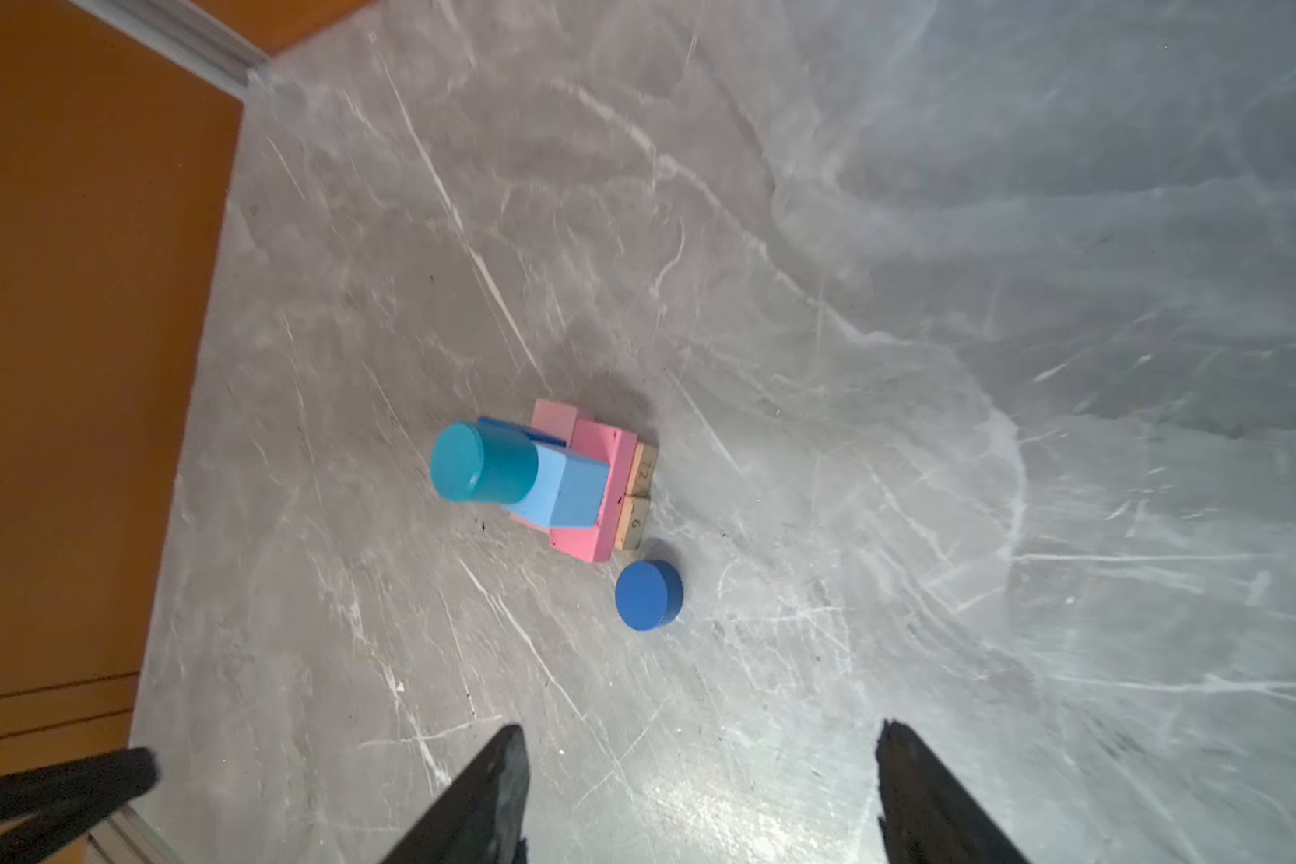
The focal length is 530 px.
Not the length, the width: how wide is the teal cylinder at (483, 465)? 0.028 metres.
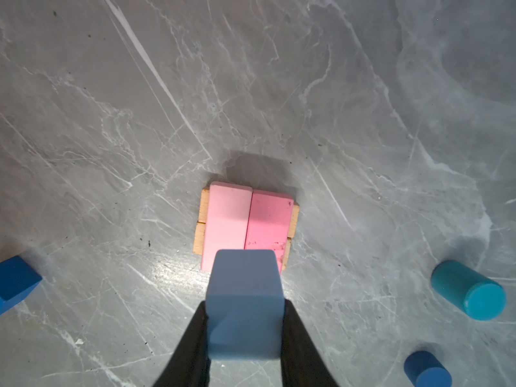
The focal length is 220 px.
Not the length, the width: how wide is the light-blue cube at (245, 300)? 0.029 metres.
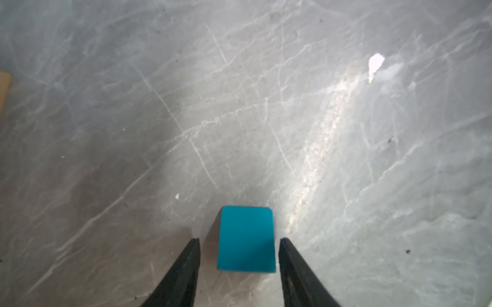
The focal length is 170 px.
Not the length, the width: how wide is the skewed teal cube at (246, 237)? 0.029 metres.
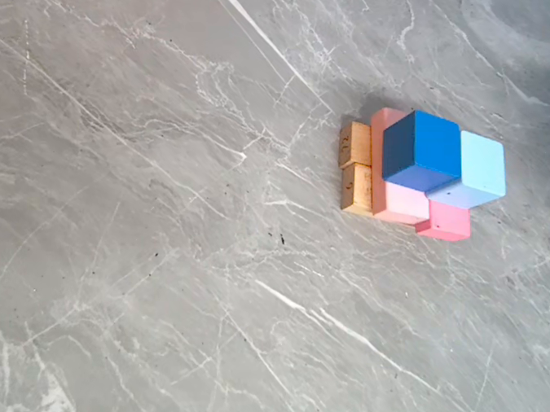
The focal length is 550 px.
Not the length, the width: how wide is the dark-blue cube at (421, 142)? 0.041 metres.
